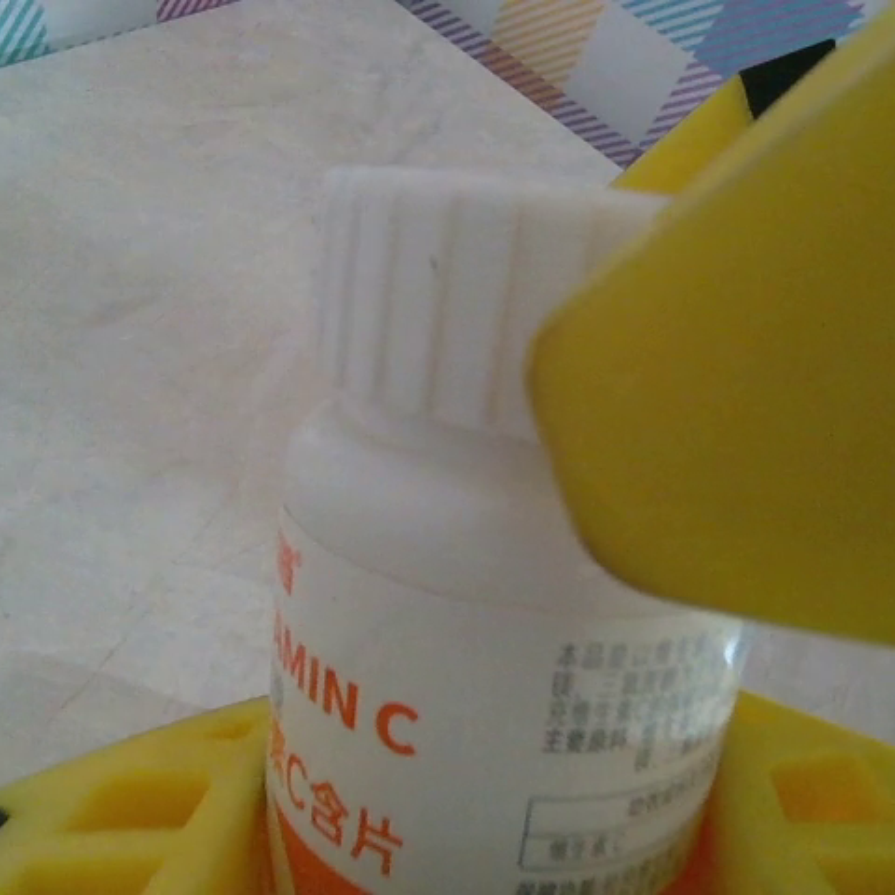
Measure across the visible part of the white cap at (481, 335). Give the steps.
Actual size ≈ 1.8 cm
Edge pixels: (472, 427), (498, 178)
Size in pixels = √((498 - 472)² + (427 - 178)²) = 250 px
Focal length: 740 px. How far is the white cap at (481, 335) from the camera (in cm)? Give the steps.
Depth = focal length · actual size / size in pixels = 740 · 1.8 / 250 = 5.3 cm
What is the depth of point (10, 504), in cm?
30.6
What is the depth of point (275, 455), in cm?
36.0
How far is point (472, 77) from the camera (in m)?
0.61
